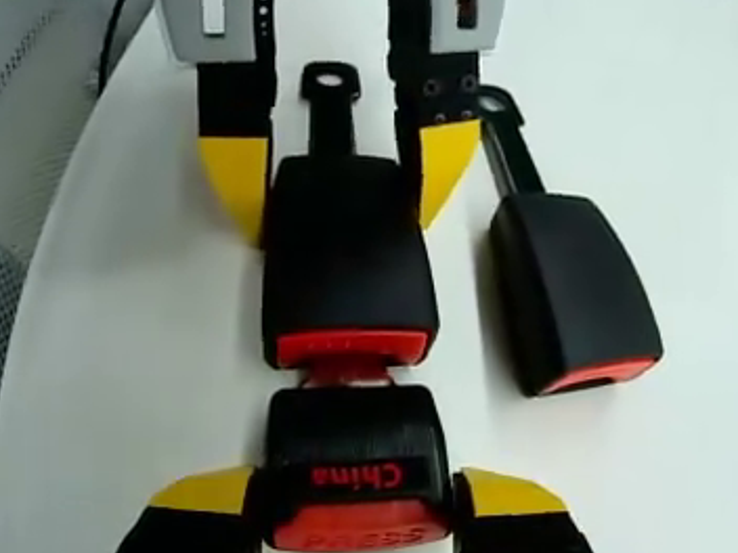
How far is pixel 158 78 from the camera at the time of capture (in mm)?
203

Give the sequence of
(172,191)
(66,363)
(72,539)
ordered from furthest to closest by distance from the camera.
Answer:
(172,191) → (66,363) → (72,539)

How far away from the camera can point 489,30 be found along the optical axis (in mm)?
121

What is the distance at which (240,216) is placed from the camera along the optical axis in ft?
0.481

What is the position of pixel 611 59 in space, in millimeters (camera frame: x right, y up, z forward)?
(190, 164, 278)

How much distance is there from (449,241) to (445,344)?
44 millimetres

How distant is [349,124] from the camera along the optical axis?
0.634 ft

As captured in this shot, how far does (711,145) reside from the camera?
0.255 metres

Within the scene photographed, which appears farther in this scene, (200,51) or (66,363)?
(66,363)

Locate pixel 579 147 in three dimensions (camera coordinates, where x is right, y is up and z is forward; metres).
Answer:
(0.117, 0.070, 0.220)

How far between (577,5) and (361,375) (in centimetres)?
38.3

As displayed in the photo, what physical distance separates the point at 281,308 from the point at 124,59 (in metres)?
0.197

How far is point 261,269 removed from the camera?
0.532 ft

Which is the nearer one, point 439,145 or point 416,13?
point 416,13

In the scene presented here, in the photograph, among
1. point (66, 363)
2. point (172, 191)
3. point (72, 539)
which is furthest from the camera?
point (172, 191)

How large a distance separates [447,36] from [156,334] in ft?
0.454

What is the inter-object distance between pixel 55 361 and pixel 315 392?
0.100 meters

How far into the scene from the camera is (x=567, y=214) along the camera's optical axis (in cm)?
16.1

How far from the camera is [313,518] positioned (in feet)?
0.328

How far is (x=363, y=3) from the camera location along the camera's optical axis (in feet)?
0.849

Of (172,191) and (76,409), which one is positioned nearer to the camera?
(76,409)

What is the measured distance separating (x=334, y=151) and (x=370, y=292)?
7.9 centimetres

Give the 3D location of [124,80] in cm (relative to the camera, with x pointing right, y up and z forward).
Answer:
(-13.2, 10.7, 20.0)
